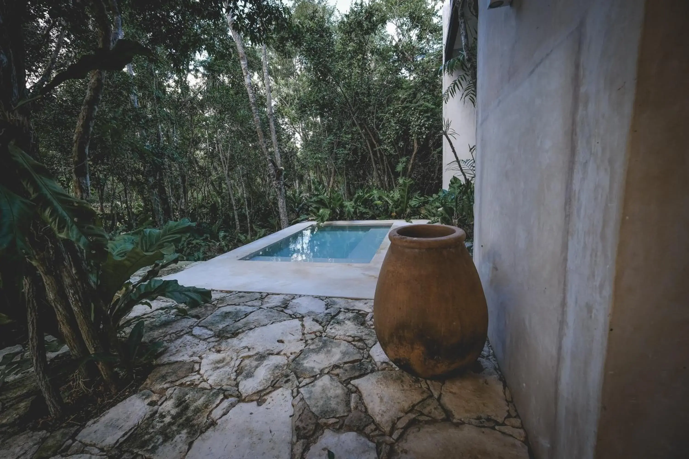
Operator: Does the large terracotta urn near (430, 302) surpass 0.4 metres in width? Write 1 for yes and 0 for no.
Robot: 1
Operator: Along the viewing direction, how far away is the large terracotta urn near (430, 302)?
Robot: 1.79 metres
